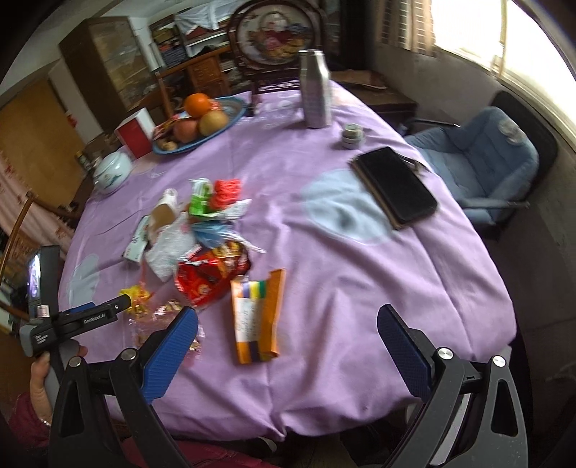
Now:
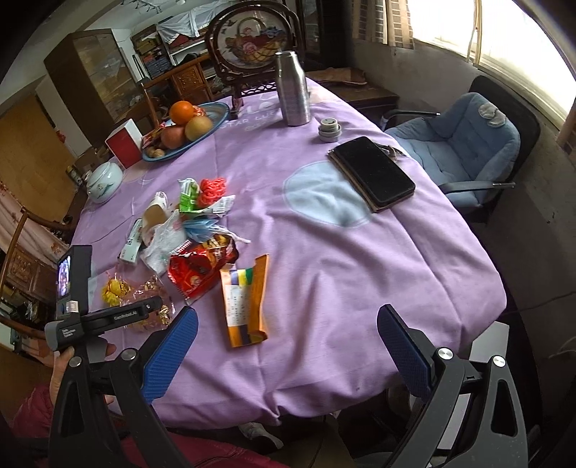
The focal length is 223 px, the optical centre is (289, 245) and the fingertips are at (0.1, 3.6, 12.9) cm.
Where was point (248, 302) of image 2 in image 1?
[259, 317]
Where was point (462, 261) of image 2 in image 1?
[478, 288]
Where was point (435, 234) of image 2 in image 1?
[454, 257]
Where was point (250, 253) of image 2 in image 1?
[264, 264]
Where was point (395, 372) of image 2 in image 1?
[403, 396]
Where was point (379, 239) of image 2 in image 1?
[399, 259]
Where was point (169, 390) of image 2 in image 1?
[171, 399]
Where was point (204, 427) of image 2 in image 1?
[206, 438]
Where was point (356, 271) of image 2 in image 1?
[374, 291]
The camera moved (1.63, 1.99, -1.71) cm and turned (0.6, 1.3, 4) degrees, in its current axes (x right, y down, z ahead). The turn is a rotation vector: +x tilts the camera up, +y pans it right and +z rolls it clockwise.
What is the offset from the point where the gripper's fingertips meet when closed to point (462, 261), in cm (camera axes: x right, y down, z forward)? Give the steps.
Same point in image 1: (478, 288)
Lens distortion: too large to triangulate
Estimated depth ≈ 23.8 cm
Right of the camera ≈ 23.9 cm
Down from the camera ≈ 2.3 cm
From the fingertips = (right, down, depth) - fingertips = (23.9, 2.3, 23.8) - (0.1, 3.6, 12.9) = (23.8, -1.3, 10.9) cm
Between the fingers? no
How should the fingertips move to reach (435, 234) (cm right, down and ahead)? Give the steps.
Same point in image 1: (454, 257)
Lens distortion: too large to triangulate
Estimated depth ≈ 27.1 cm
Right of the camera ≈ 21.1 cm
Down from the camera ≈ -1.6 cm
From the fingertips = (right, down, depth) - fingertips = (21.1, -1.6, 27.1) - (0.1, 3.6, 12.9) = (21.0, -5.2, 14.2) cm
Between the fingers? no
